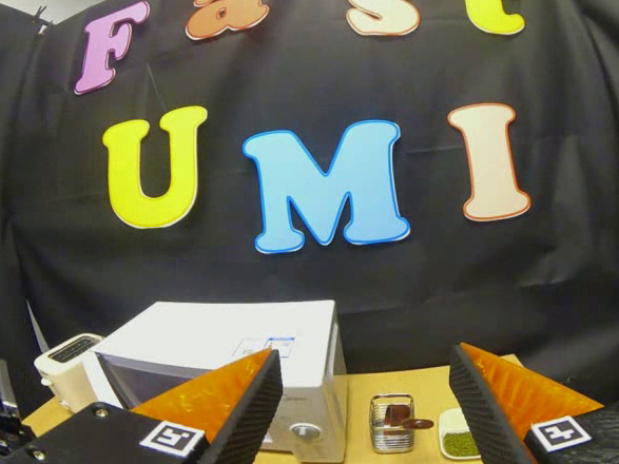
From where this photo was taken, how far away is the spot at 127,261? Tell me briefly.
0.787 m.
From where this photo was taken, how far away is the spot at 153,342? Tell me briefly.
0.519 m.
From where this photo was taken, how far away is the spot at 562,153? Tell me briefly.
0.641 m.
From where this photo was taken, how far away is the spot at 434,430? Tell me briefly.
0.500 m.
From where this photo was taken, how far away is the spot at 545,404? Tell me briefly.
0.078 m.
